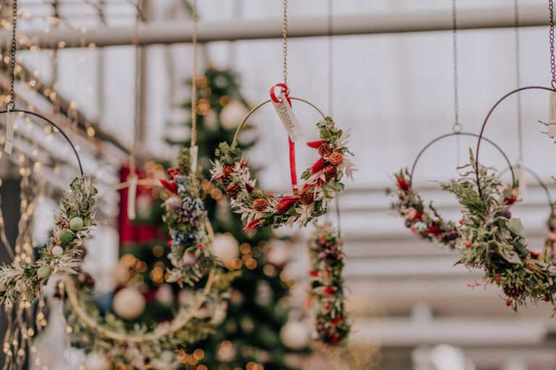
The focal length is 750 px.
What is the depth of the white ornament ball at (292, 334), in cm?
535.9
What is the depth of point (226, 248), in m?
4.805
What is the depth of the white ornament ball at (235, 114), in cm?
519.3
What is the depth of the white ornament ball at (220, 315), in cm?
348.2
